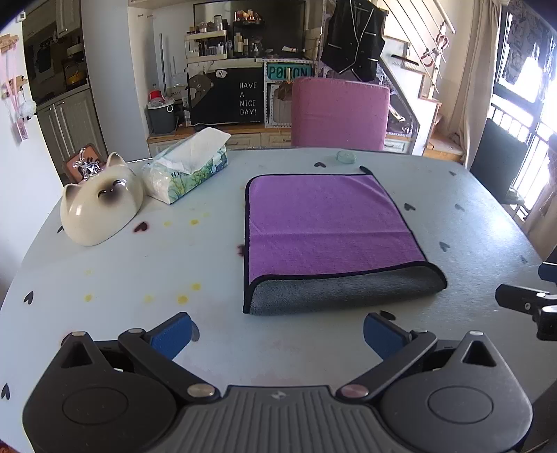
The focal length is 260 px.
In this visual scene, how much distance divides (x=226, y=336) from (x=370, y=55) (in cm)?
207.7

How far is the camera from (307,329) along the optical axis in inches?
12.01

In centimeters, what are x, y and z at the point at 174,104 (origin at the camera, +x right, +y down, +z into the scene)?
(-87.9, -128.0, 184.1)

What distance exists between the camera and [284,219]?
0.43 metres

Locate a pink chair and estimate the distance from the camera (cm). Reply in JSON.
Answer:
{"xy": [339, 113], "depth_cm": 164.9}

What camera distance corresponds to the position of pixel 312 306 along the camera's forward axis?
31.9cm

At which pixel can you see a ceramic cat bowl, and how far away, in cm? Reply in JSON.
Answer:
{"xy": [101, 206], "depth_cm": 35.5}

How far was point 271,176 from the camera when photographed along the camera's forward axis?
1.717ft

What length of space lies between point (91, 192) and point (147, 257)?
153mm

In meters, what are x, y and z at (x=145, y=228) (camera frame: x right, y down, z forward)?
(-0.234, -0.046, 0.417)

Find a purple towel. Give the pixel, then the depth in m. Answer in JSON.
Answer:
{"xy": [327, 223], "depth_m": 0.428}

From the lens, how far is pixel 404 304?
329 mm

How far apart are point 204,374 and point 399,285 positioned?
27.5cm

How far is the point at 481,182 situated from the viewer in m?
1.35

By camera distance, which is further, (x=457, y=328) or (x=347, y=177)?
(x=347, y=177)

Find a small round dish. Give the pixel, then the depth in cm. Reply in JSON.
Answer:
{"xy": [346, 157], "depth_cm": 58.5}

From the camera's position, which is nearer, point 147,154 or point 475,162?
point 475,162

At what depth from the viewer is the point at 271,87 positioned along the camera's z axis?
1.68 metres

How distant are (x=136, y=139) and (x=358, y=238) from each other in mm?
2184

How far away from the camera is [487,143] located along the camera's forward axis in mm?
1179

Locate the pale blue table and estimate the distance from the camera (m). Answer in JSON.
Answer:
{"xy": [174, 261], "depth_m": 0.369}

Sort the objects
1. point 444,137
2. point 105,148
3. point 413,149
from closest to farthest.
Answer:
point 105,148 → point 413,149 → point 444,137

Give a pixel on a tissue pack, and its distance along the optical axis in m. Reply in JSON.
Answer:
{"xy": [188, 171], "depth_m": 0.449}
